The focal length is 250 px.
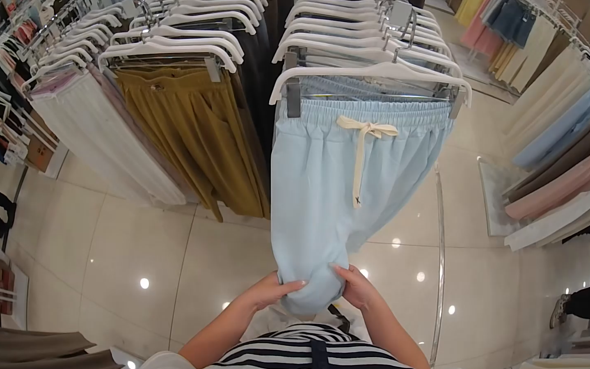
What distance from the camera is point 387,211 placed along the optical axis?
719 millimetres

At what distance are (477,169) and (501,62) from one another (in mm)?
1180

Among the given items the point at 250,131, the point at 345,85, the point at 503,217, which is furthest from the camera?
the point at 503,217

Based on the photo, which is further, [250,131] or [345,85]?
[250,131]

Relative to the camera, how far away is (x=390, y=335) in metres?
0.393

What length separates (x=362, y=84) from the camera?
43.6 cm

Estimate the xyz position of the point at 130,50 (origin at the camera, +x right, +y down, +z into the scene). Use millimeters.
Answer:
(-333, -266, 374)

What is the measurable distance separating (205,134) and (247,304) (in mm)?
398

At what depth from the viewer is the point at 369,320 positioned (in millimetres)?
435

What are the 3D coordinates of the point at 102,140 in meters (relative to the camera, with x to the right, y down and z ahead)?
(-0.711, -0.154, 0.722)

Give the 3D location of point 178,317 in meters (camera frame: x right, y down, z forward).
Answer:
(-0.681, 0.784, 1.211)

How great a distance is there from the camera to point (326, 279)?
46.6cm

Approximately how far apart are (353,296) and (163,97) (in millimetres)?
586

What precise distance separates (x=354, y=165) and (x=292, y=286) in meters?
0.255

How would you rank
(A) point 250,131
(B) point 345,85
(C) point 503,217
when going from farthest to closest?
1. (C) point 503,217
2. (A) point 250,131
3. (B) point 345,85

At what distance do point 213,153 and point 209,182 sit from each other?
0.827 ft

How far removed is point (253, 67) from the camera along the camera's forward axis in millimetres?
570

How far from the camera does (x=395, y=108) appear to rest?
38.2cm

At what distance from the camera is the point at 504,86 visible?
1858mm

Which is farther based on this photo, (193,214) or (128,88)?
(193,214)

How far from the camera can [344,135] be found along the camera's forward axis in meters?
0.399

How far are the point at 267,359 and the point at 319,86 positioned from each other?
17.60 inches
